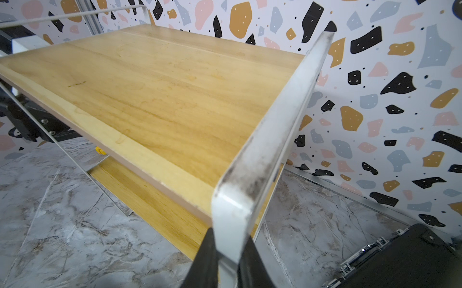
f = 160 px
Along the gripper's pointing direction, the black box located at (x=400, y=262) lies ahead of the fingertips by 11 centimetres.
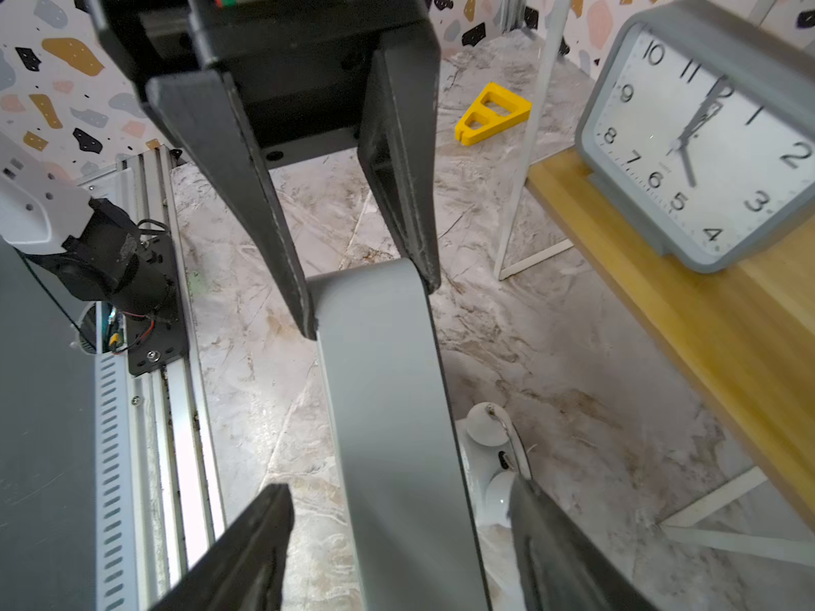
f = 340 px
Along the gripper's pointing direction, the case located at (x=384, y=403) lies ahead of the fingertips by 3 centimetres.
